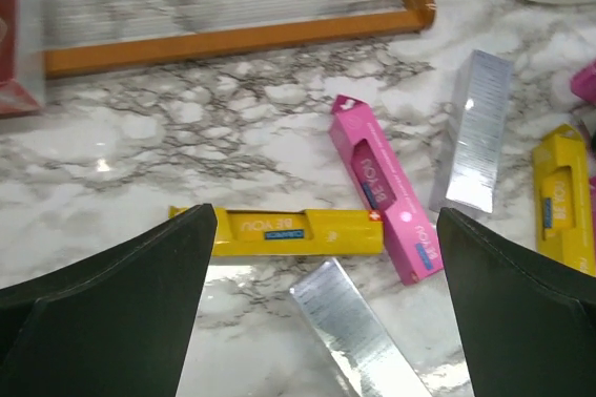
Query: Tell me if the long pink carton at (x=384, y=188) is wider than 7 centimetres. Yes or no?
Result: No.
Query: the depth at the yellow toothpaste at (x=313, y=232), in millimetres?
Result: 323 millimetres.
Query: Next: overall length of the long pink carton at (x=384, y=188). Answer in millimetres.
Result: 175 millimetres.
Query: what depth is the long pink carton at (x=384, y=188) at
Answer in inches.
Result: 13.9 inches.
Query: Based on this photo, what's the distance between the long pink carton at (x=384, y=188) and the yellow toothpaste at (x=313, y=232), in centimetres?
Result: 7.4 centimetres.
